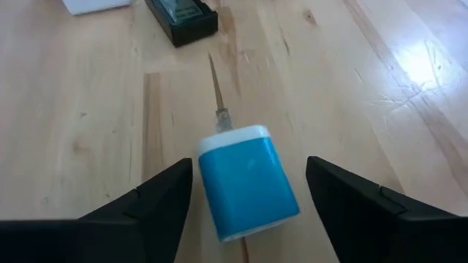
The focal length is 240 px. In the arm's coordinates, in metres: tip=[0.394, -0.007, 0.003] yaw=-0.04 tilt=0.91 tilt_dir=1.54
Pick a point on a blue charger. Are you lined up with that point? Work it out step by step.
Blue charger: pixel (252, 201)
Spot straight below the gripper: (255, 170)
Error right in the image ≈ -0.003 m
Error up in the image ≈ -0.018 m
Image right, in the arm's axes = (cos(yaw), sin(yaw)) = (cos(-0.04), sin(-0.04)) = (0.999, -0.040)
Image up, in the arm's axes = (-sin(yaw), cos(yaw)) = (0.040, 0.999)
Move = error right × image right + error up × image up = -0.003 × (0.999, -0.040) + (-0.018) × (0.040, 0.999) = (-0.004, -0.018) m
New position = tip + move = (0.394, -0.007) + (-0.004, -0.018) = (0.390, -0.025) m
Distance to move = √((-0.004)² + (-0.018)²) = 0.018 m
Lined up (within 0.02 m)? 0.018 < 0.02, so yes
